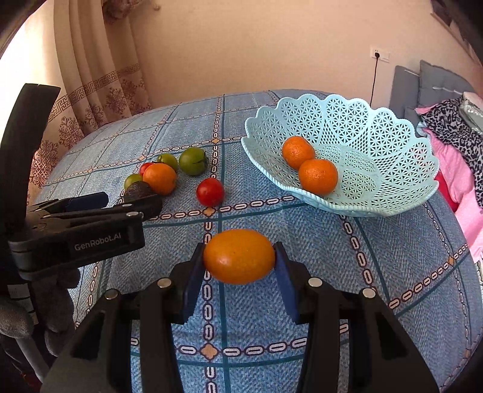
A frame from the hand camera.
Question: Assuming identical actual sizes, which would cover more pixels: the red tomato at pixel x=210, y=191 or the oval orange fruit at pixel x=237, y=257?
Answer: The oval orange fruit.

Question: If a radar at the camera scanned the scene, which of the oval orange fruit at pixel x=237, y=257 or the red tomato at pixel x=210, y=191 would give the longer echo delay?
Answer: The red tomato.

